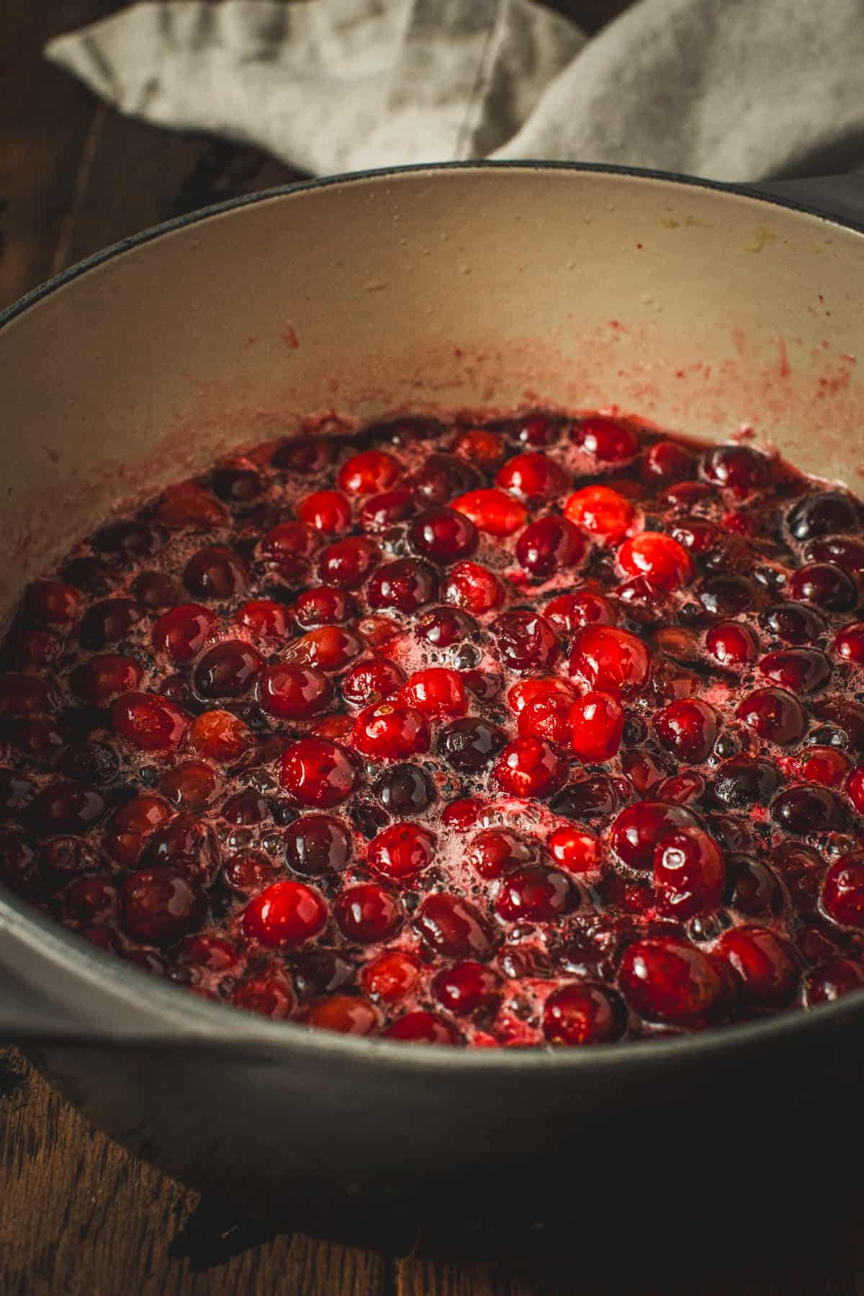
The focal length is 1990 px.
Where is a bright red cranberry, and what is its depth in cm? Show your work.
Pixel: (674, 983)
Opposite edges: (622, 960), (728, 1007)
Apparent span = √((728 - 622)² + (1007 - 960)²) = 116 px
Actual span ≈ 1.9 cm
Depth = focal length × actual span / apparent span = 1990 × 1.9 / 116 = 32.6 cm
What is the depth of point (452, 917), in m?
0.342
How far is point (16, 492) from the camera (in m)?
0.406
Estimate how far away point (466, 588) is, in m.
0.414
